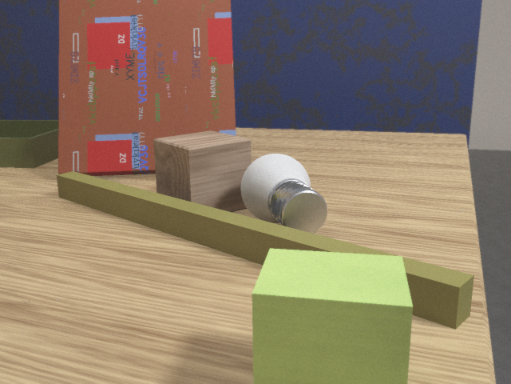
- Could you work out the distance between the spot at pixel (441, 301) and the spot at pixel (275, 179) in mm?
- 121 millimeters.
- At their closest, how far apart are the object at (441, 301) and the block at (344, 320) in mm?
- 33 millimeters.
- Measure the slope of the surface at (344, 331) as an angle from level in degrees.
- 90 deg.
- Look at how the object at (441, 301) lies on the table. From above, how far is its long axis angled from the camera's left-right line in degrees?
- 40 deg.
